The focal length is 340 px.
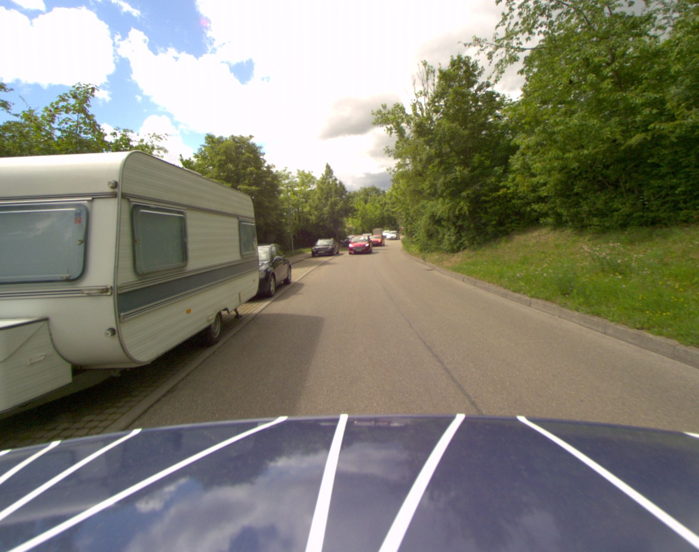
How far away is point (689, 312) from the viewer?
4.82 meters

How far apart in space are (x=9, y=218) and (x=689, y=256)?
9.03 metres

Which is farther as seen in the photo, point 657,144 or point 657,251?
point 657,144

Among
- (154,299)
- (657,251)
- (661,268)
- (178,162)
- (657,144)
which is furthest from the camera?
(178,162)

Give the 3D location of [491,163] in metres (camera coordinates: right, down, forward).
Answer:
(6.40, -5.05, 15.10)

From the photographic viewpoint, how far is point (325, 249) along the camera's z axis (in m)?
27.7

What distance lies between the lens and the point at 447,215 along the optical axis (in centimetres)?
1652

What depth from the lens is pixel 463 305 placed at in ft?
27.0

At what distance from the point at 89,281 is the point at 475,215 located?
14571mm

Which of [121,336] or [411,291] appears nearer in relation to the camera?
[121,336]

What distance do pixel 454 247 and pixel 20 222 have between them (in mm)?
15697

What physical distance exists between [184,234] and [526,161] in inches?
439

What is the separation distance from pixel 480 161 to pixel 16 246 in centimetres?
1423

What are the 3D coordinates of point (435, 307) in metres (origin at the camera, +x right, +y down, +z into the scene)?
(1.99, 0.71, 8.16)

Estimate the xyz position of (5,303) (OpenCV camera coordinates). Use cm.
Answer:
(-287, 22, 287)

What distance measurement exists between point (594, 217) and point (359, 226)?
2276 inches

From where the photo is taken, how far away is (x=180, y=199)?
4023mm

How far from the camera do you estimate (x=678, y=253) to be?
665cm

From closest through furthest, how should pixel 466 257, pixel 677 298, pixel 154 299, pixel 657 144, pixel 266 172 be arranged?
1. pixel 154 299
2. pixel 677 298
3. pixel 657 144
4. pixel 466 257
5. pixel 266 172

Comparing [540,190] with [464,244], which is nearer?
[540,190]

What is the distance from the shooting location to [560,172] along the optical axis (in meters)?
8.88

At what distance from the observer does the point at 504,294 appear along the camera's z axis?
8338 mm

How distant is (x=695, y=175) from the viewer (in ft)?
24.7
